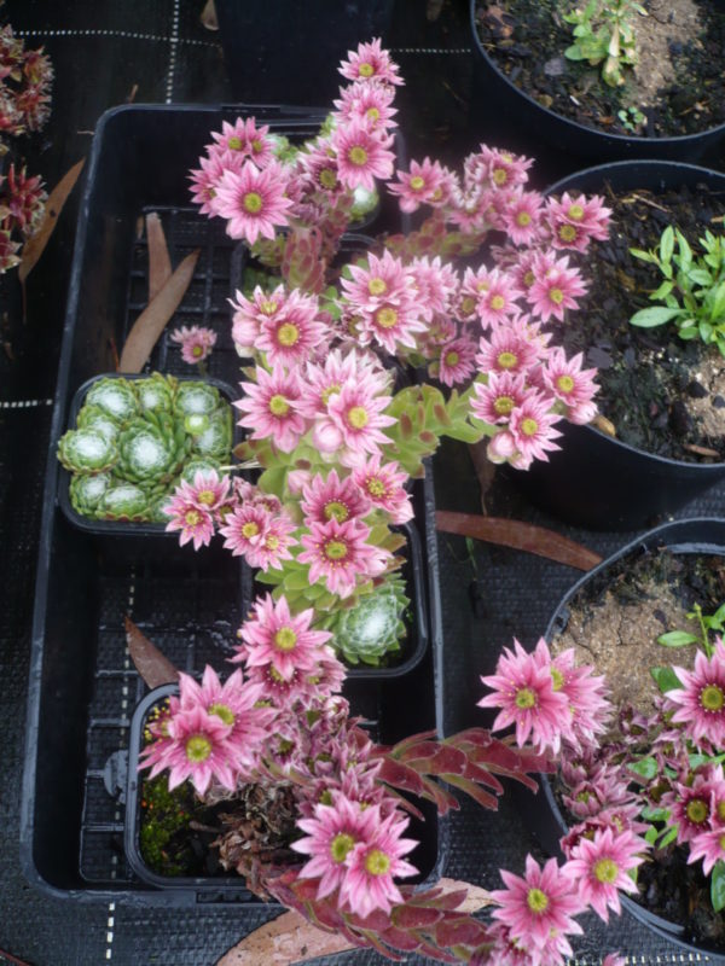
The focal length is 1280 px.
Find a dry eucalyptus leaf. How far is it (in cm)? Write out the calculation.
Pixel: (518, 537)
Edges: (435, 514), (601, 559)
Span in pixels = √((601 - 435)² + (559 - 514)²) = 172 px
Actual span ≈ 7.9 cm
Distance from the camera = focal length × actual span / span in pixels = 1280 × 7.9 / 172 = 58.8 cm
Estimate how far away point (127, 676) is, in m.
0.534
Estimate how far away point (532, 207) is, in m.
0.506
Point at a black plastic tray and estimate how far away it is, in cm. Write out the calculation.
Pixel: (141, 577)
Edges: (123, 897), (172, 106)
Span in pixels = √((172 - 123)² + (897 - 106)²) = 793 px
Actual span ≈ 33.3 cm
Distance from the camera = focal length × actual span / span in pixels = 1280 × 33.3 / 793 = 53.8 cm
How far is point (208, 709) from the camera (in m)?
0.383
